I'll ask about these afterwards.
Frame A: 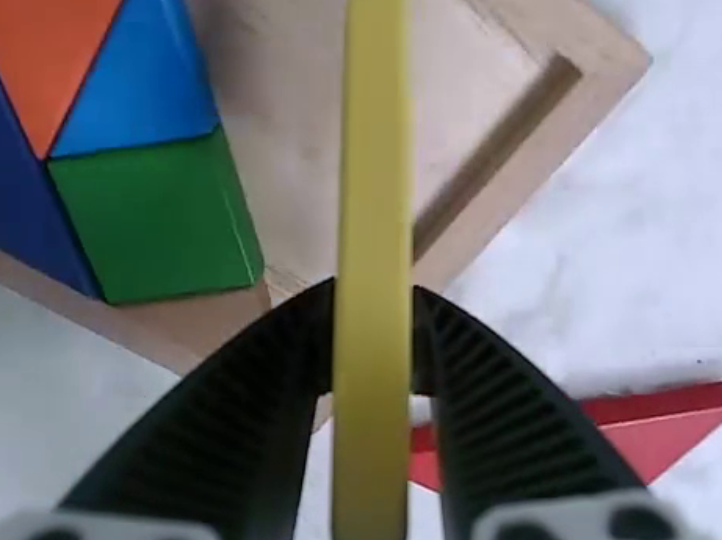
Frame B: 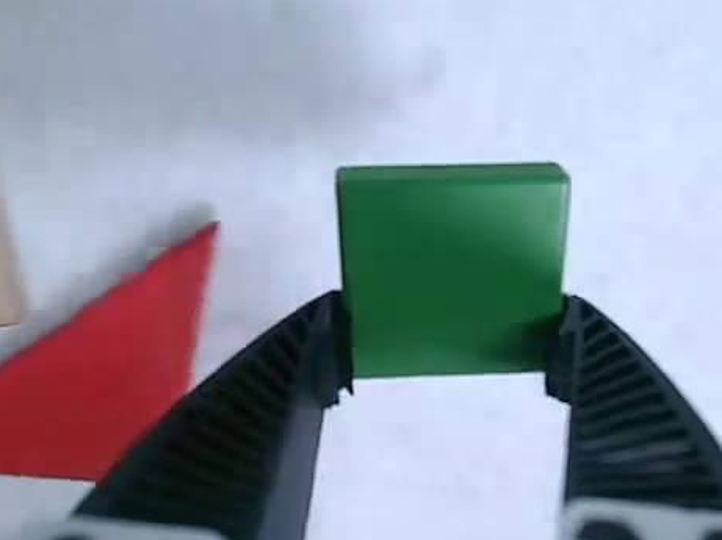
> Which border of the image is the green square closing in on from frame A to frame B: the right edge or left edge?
right edge
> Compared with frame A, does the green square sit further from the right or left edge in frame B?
left
